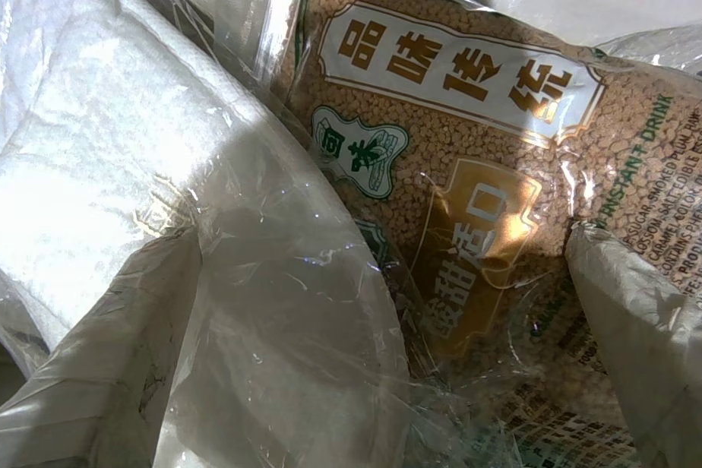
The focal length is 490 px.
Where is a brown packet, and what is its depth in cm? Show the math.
Location: (496, 134)
Edges: (500, 415), (613, 59)
Size in pixels = sqrt((613 - 500)^2 + (415 - 59)^2) = 374 px
Actual size ≈ 10.4 cm
Depth = focal length * actual size / size in pixels = 490 * 10.4 / 374 = 13.6 cm
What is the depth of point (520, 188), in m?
0.130
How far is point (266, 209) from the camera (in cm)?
12.4
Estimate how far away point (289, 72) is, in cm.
16.7
